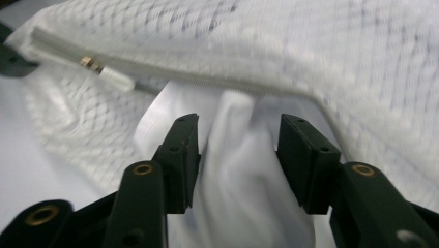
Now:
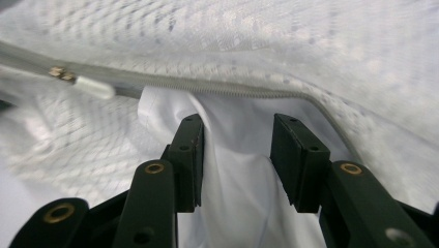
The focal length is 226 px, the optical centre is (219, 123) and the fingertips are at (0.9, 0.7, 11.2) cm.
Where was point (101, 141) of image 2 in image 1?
[122, 126]
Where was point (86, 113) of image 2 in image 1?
[110, 100]
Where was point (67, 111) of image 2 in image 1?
[94, 97]
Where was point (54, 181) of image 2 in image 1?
[75, 157]
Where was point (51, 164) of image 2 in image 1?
[75, 142]
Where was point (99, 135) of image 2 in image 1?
[120, 122]
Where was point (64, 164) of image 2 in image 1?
[86, 143]
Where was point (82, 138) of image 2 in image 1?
[105, 123]
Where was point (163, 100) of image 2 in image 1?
[180, 96]
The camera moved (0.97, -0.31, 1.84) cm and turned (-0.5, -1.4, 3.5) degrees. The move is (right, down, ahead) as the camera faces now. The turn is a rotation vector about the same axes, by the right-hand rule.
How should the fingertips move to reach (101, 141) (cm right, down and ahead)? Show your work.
In image 1: (122, 126)
Lens distortion: small
With the camera's turn undone = (122, 126) rotated by (0.5, 1.4, -3.5) degrees = (129, 130)
Disparity in x = 129 - 101 = 28 px
Pixels from centre = 129 - 219 = -90 px
Depth = (focal length * move right - pixels from centre * move ahead) / disparity = (226 * 0.97 - (-90) * 1.84) / 28 = (219.22 - (-165.6)) / 28 = 384.82 / 28 = 13.7 cm
Right of the camera = (x - centre x) * depth / focal length = (101 - 219) * 13.7 / 226 = -7.2 cm
Down from the camera = (y - centre y) * depth / focal length = (141 - 123) * 13.7 / 226 = 1.1 cm
From the fingertips = (right, down, depth) - fingertips = (-7.2, 1.1, 13.7) - (0.9, 0.7, 11.2) = (-8.1, 0.4, 2.5) cm
Would the fingertips close on that exact spot? no
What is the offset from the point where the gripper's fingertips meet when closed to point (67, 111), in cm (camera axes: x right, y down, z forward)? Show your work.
In image 1: (94, 97)
Lens distortion: small
With the camera's turn undone = (94, 97) rotated by (0.5, 1.4, -3.5) degrees = (100, 103)
Disparity in x = 100 - 67 = 33 px
Pixels from centre = 100 - 219 = -119 px
Depth = (focal length * move right - pixels from centre * move ahead) / disparity = (226 * 0.97 - (-119) * 1.84) / 33 = (219.22 - (-218.96)) / 33 = 438.18 / 33 = 13.3 cm
Right of the camera = (x - centre x) * depth / focal length = (67 - 219) * 13.3 / 226 = -8.9 cm
Down from the camera = (y - centre y) * depth / focal length = (111 - 123) * 13.3 / 226 = -0.7 cm
From the fingertips = (right, down, depth) - fingertips = (-8.9, -0.7, 13.3) - (0.9, 0.7, 11.2) = (-9.8, -1.4, 2.1) cm
Would the fingertips close on that exact spot? no
